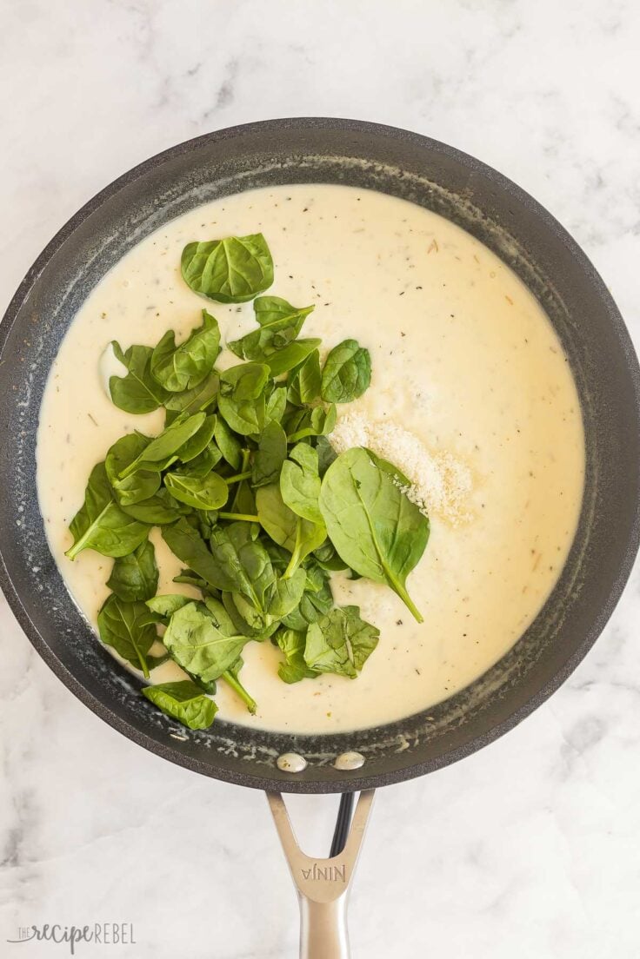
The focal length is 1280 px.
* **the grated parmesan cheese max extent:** 7 cm
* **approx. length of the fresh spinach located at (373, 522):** 8 cm
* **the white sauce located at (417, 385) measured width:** 25 cm
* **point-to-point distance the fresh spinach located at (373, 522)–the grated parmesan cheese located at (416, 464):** 3 cm
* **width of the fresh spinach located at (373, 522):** 4 cm
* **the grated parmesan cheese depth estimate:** 56 cm
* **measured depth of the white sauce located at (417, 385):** 57 cm
